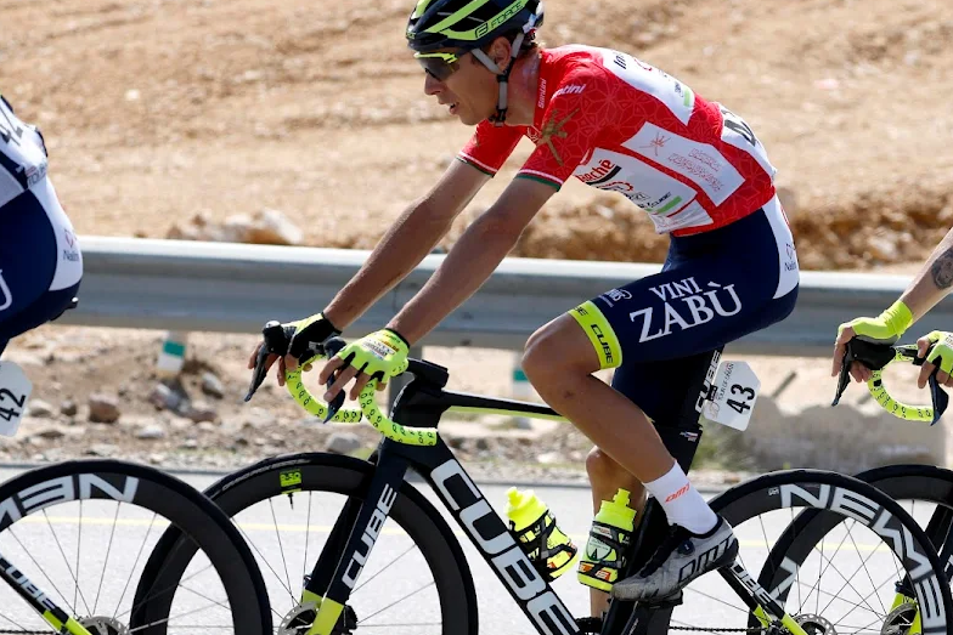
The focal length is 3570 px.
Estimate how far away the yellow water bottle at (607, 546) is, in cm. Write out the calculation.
Endpoints: (626, 489), (593, 588)
Actual size ≈ 28.5 cm
Size in the image = √((626 − 593)² + (588 − 489)²) = 104 px
Depth = focal length × actual size / size in the image = 3570 × 28.5 / 104 = 978.3 cm
